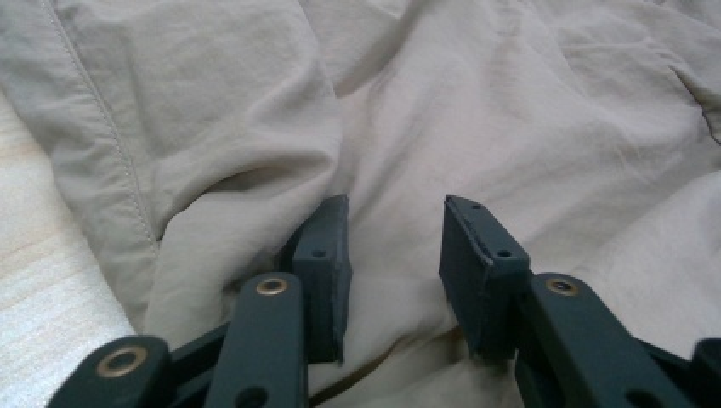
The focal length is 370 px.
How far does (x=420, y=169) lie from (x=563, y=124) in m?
0.092

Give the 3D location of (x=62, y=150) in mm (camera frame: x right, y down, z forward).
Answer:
(-75, -14, 92)

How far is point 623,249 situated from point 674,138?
0.313 ft

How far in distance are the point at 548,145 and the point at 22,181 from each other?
20.0 centimetres

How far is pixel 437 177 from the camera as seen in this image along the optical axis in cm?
14.4

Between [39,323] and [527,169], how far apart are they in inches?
6.96

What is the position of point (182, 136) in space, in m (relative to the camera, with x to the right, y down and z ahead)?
(-0.048, -0.018, 0.100)

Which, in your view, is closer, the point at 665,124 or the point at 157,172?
the point at 157,172

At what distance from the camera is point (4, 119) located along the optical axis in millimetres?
97

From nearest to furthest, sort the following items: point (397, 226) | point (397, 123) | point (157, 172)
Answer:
1. point (157, 172)
2. point (397, 226)
3. point (397, 123)

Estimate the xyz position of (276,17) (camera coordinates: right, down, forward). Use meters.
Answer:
(-0.033, -0.072, 0.142)

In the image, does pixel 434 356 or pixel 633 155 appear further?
pixel 633 155

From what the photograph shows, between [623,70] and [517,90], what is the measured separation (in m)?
0.100

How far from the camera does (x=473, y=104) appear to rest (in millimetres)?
182

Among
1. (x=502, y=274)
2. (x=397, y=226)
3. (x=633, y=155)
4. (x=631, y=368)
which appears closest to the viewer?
(x=631, y=368)

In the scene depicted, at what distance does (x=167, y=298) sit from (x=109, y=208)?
29 millimetres

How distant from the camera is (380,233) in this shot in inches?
4.56

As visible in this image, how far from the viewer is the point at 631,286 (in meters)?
0.146

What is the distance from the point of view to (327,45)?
6.94 inches

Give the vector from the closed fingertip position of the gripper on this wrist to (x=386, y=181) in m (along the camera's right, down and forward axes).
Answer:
(0.000, -0.016, 0.021)

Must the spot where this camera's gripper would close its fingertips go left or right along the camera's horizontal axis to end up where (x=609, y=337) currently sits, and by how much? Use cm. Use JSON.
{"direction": "right", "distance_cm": 2.9}

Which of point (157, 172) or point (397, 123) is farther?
point (397, 123)

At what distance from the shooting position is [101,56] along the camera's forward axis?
0.374 ft

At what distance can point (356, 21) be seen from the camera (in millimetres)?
188

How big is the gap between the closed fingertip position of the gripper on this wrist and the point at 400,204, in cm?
1.6

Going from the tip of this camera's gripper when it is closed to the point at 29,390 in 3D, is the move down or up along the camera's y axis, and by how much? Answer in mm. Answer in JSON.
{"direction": "down", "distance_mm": 33}

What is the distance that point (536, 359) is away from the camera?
6.7cm
